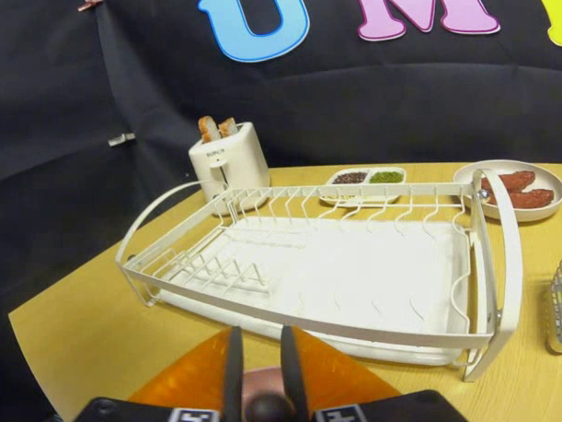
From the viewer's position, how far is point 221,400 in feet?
0.26

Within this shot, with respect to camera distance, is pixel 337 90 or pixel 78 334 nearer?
pixel 78 334

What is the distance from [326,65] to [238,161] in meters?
0.37

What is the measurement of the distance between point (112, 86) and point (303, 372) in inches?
44.60

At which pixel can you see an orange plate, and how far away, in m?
(185, 380), 0.088 m

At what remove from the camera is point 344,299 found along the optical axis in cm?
29.5

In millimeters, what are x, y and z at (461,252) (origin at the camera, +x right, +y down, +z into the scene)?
(215, 57, 310)

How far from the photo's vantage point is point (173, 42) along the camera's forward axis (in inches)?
29.77

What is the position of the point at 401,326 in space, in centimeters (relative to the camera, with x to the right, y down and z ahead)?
(11.1, 12.0, 24.1)

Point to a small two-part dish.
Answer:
(369, 177)

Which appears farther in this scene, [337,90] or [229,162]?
[337,90]

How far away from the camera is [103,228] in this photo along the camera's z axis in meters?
0.90

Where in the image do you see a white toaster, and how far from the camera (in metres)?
(228, 159), 0.546 metres

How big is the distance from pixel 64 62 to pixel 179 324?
1.04 meters

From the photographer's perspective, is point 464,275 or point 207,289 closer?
point 464,275

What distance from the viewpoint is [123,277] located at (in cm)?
46.1

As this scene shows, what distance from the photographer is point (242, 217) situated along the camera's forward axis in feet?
1.88

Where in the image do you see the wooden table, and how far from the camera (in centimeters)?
(80, 334), 31.8 centimeters

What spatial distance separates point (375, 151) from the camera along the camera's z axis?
0.72 meters

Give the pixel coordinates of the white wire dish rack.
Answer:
(498, 280)

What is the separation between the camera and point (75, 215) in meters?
0.82

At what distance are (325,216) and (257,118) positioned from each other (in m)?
0.46
